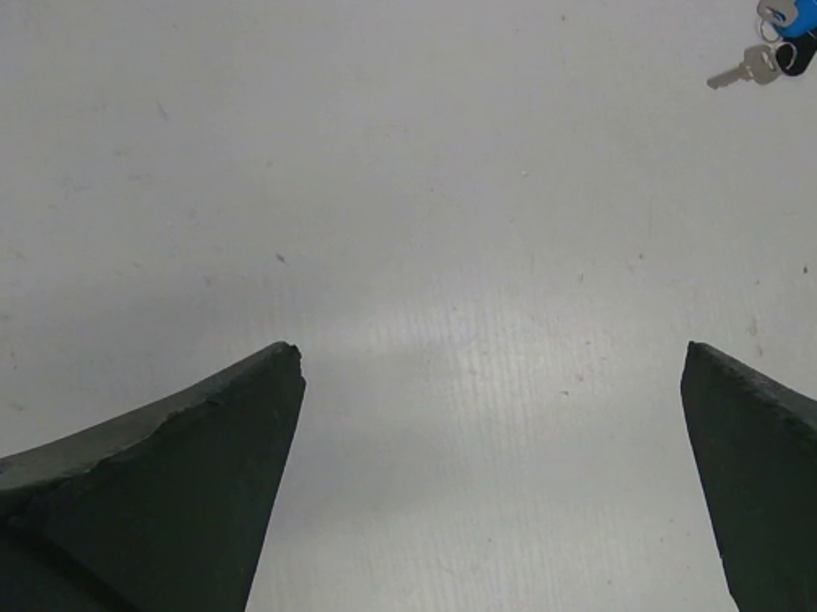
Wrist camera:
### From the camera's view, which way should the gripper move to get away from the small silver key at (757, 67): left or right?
Left.

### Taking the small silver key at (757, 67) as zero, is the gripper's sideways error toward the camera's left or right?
Left.

